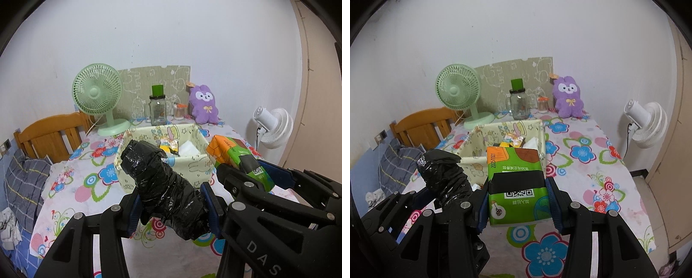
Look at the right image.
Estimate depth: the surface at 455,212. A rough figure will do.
approximately 7 cm
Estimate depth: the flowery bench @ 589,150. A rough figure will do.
approximately 36 cm
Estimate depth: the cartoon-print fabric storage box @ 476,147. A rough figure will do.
approximately 35 cm
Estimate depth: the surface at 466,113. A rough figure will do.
approximately 75 cm
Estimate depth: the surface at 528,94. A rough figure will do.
approximately 66 cm
